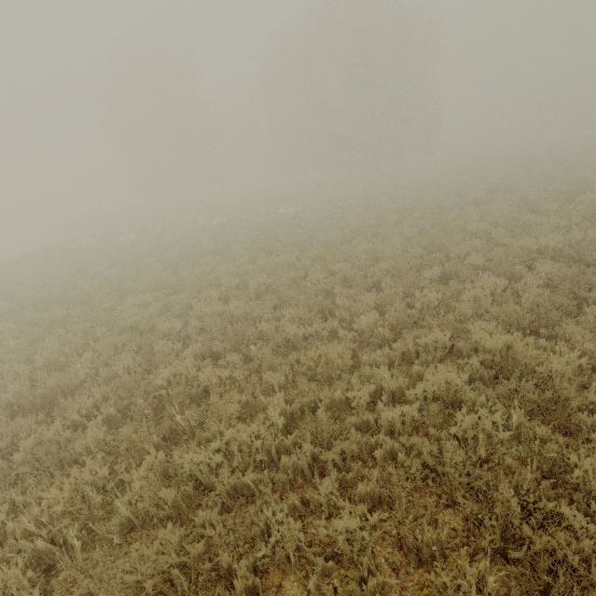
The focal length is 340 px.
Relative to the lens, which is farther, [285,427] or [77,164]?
[77,164]

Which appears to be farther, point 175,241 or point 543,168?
point 543,168

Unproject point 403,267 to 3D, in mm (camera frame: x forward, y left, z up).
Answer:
(9109, -2841, 809)

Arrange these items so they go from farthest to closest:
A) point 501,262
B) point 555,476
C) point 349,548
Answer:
1. point 501,262
2. point 555,476
3. point 349,548

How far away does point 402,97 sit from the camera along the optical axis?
34397 millimetres

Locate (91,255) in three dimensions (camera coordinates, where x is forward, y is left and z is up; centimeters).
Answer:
(1790, 1045, 214)

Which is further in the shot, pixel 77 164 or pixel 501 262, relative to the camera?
pixel 77 164

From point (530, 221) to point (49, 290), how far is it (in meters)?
16.9

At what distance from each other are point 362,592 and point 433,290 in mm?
5356

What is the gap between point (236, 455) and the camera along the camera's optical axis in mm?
4421

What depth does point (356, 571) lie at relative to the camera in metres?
2.96

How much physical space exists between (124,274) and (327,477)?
11239 millimetres

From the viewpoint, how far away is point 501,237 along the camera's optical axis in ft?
34.0

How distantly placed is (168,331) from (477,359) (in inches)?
249

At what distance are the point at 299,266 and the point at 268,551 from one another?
8.72 m

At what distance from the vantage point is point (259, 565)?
3.35m

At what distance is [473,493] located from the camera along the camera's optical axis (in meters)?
3.48

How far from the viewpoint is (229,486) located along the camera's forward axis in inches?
160

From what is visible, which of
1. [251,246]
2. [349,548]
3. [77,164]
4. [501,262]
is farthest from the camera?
[77,164]

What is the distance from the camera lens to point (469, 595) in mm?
2547

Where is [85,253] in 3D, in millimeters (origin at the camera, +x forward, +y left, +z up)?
(19212, 11497, 2410)

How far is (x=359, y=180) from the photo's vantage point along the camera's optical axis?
33.1 metres
